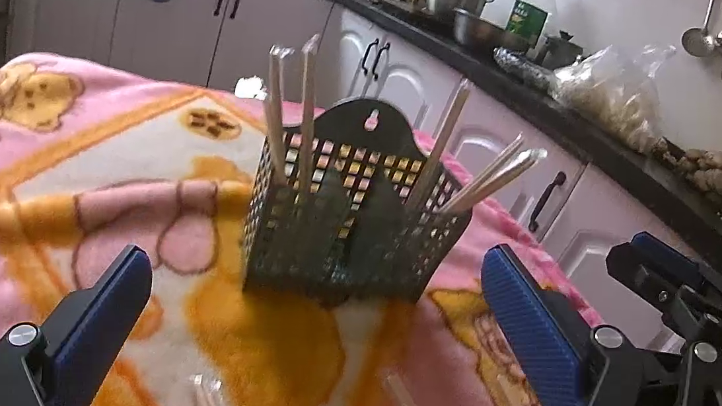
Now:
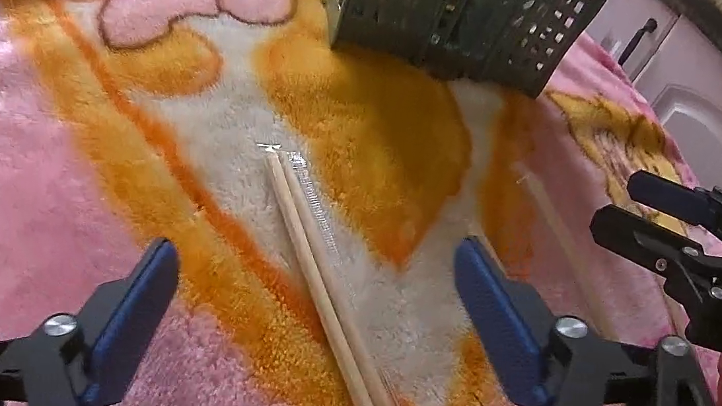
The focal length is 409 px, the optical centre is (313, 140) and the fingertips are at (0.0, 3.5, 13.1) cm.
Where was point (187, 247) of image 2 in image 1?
out of view
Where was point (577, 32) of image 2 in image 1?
[447, 249]
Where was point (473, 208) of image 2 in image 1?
out of view
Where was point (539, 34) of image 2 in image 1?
[410, 261]
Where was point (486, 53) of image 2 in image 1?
[367, 279]
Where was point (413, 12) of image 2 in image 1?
[304, 260]
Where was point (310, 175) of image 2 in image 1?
[221, 395]
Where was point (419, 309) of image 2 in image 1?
out of view
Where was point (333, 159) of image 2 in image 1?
[238, 382]
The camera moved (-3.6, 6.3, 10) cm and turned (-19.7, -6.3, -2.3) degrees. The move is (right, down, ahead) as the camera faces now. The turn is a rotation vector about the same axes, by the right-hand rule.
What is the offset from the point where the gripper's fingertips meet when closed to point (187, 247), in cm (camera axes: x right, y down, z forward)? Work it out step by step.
Match in image 1: out of view, so can't triangulate
Estimated depth ≈ 13.4 cm
Right of the camera ≈ -4.4 cm
Down from the camera ≈ 3.7 cm
From the fingertips = (right, down, depth) − fingertips = (-4.4, 3.7, 13.4) − (0.0, 3.5, 13.1) = (-4.4, 0.2, 0.3) cm
Between the fingers? maybe
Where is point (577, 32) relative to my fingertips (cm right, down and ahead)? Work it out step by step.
Match in image 1: (447, 249)
Lens distortion: too large to triangulate
Estimated depth ≈ 24.1 cm
Right of the camera ≈ 18.9 cm
Down from the camera ≈ -7.7 cm
From the fingertips = (right, down, depth) − fingertips = (18.9, -7.7, 24.1) − (0.0, 3.5, 13.1) = (18.9, -11.2, 11.0) cm
Between the fingers? no
